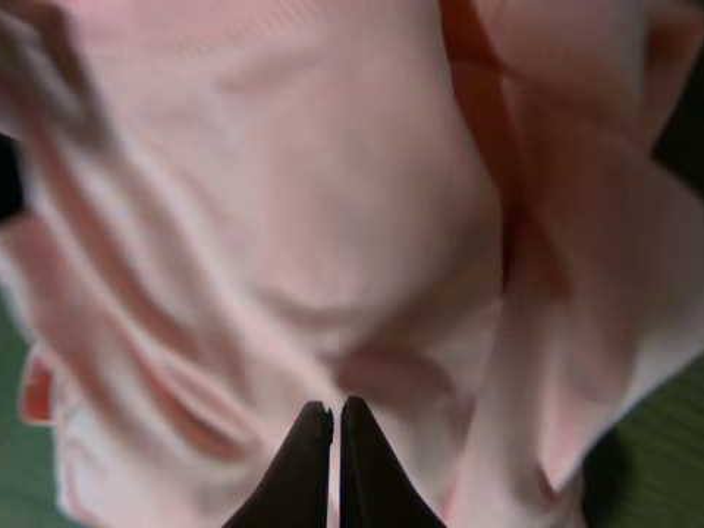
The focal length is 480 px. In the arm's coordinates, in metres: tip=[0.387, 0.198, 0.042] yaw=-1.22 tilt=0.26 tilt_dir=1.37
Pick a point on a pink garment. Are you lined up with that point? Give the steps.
Pink garment: at (360, 210)
Spot straight below the gripper: (364, 353)
Offset right in the picture ≈ -0.002 m
Offset up in the picture ≈ 0.038 m
Picture right, in the arm's axes = (cos(yaw), sin(yaw)) = (cos(-1.22), sin(-1.22)) = (0.344, -0.939)
Picture up, in the arm's axes = (-sin(yaw), cos(yaw)) = (0.939, 0.344)
Move = offset right × picture right + offset up × picture up = -0.002 × (0.344, -0.939) + 0.038 × (0.939, 0.344) = (0.035, 0.015) m
New position = tip + move = (0.387, 0.198) + (0.035, 0.015) = (0.422, 0.213) m
Distance to move = √(0.035² + 0.015²) = 0.038 m
Lined up (within 0.02 m)? 0.038 ≥ 0.02, so no
